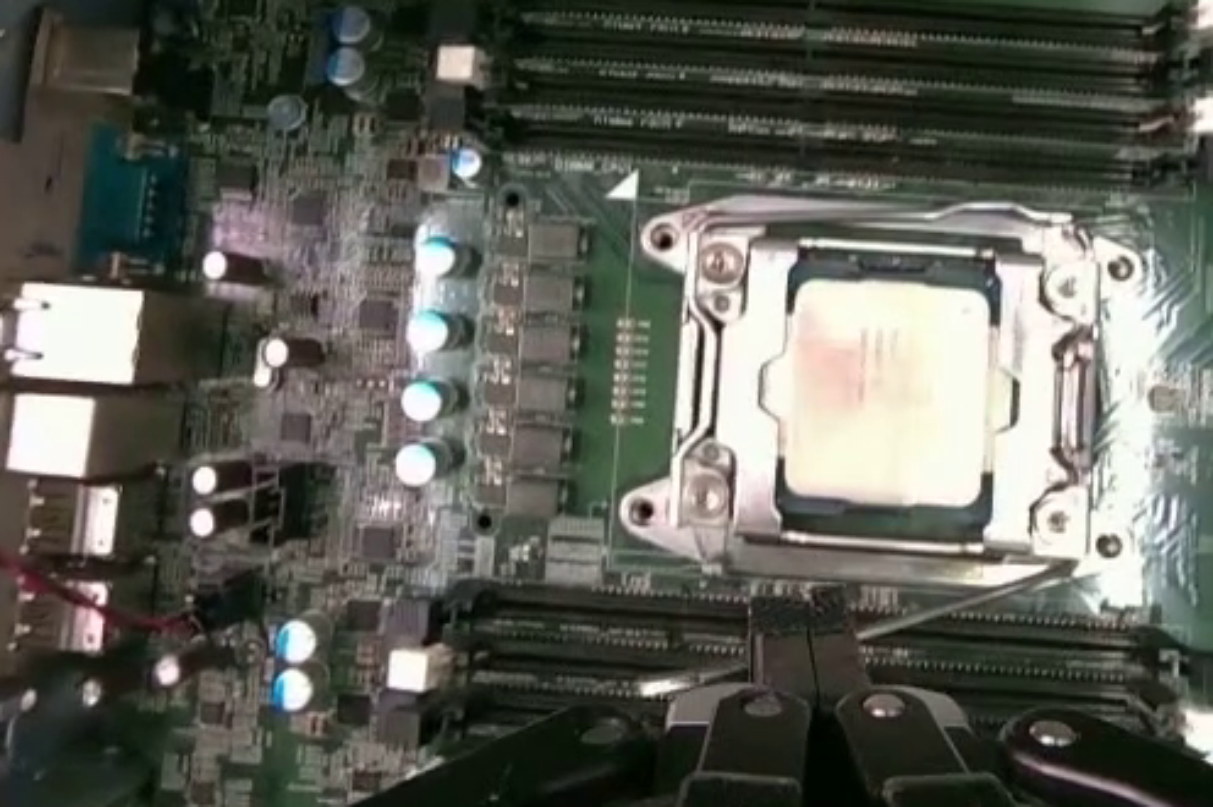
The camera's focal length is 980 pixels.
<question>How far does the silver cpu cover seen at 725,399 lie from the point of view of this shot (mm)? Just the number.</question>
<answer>192</answer>
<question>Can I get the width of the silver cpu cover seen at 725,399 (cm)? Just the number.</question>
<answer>8.3</answer>
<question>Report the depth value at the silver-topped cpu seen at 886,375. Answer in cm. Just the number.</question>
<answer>19.0</answer>
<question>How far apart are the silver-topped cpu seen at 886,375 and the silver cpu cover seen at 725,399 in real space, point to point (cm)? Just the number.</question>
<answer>3.2</answer>
